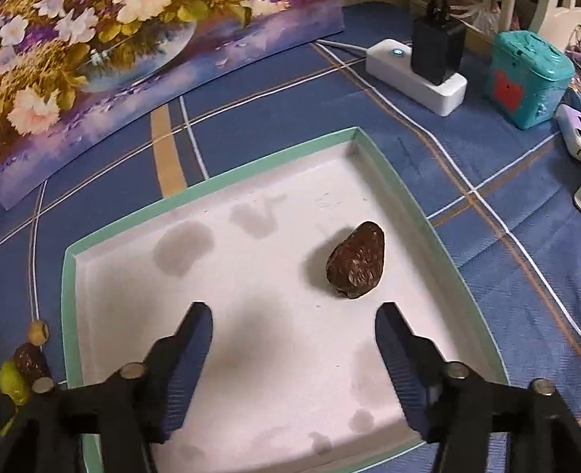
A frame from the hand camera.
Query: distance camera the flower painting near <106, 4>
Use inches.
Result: approximately 9.8 in
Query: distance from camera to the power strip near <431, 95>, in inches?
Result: approximately 10.8 in
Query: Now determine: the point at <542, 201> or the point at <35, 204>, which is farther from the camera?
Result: the point at <35, 204>
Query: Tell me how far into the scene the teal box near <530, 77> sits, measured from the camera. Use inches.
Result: approximately 8.2 in
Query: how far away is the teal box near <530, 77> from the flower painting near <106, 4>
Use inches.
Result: approximately 18.0 in
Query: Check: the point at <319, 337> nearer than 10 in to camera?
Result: yes
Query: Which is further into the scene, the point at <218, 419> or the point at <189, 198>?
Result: the point at <189, 198>
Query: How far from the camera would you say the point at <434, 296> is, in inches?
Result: approximately 8.0 in
